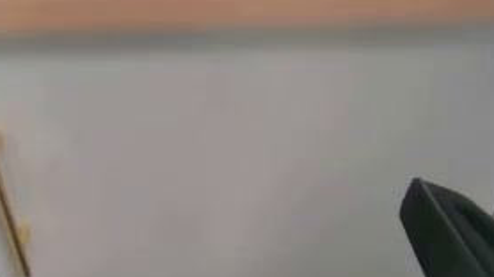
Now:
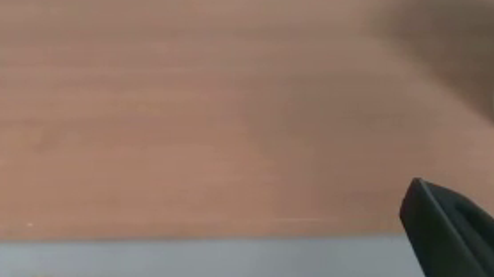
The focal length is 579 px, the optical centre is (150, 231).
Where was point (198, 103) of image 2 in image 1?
out of view
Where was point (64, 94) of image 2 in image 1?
out of view
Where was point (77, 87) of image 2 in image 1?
out of view
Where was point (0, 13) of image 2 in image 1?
out of view
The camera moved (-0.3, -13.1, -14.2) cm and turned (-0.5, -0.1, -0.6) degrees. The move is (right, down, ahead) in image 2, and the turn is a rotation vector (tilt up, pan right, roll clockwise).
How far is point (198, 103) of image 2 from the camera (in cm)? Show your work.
Same point in image 1: out of view, so can't triangulate
Depth by eye ≈ 52.0 cm
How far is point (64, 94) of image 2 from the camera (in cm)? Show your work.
Same point in image 1: out of view, so can't triangulate
Depth by eye ≈ 53.0 cm
